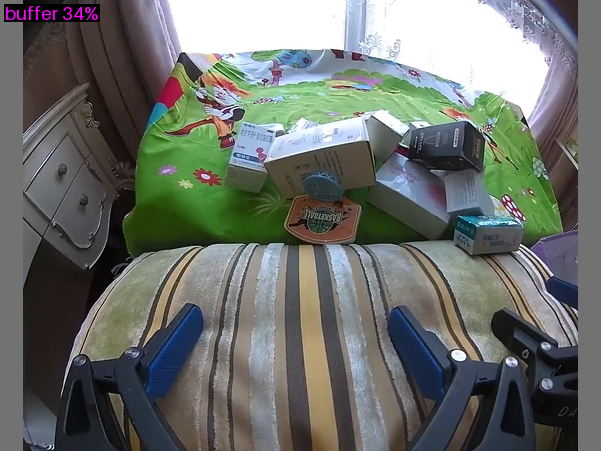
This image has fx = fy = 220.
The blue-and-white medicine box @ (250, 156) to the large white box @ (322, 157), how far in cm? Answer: Going straight from the blue-and-white medicine box @ (250, 156) to the large white box @ (322, 157) covers 7.2 cm.
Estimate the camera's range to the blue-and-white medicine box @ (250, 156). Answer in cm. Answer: The blue-and-white medicine box @ (250, 156) has a depth from the camera of 21.0 cm.
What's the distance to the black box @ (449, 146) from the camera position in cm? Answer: The black box @ (449, 146) lies at roughly 16.3 cm from the camera.
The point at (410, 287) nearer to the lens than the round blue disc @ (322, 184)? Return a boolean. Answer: True
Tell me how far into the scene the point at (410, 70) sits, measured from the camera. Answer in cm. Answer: The distance from the camera to the point at (410, 70) comes out to 54.1 cm.
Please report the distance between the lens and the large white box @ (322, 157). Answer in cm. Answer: From the viewpoint of this photo, the large white box @ (322, 157) is 18.8 cm away.
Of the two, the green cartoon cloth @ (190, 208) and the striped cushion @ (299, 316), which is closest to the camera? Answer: Between the green cartoon cloth @ (190, 208) and the striped cushion @ (299, 316), the one closer to the camera is the striped cushion.
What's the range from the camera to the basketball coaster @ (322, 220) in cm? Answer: The z-distance from the camera to the basketball coaster @ (322, 220) is 20.0 cm.
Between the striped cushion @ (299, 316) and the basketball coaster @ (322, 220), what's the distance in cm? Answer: The direct distance between the striped cushion @ (299, 316) and the basketball coaster @ (322, 220) works out to 10.8 cm.
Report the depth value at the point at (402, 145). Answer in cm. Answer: The point at (402, 145) sits 24.1 cm from the camera.
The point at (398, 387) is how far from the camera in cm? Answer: In this image, the depth of the point at (398, 387) is roughly 7.3 cm.
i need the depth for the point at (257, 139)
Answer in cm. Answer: The camera is separated from the point at (257, 139) by 22.3 cm.
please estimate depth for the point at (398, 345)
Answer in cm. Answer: Judging by eye, the point at (398, 345) is 8.9 cm from the camera.
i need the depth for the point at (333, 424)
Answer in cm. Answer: Judging by eye, the point at (333, 424) is 6.3 cm from the camera.
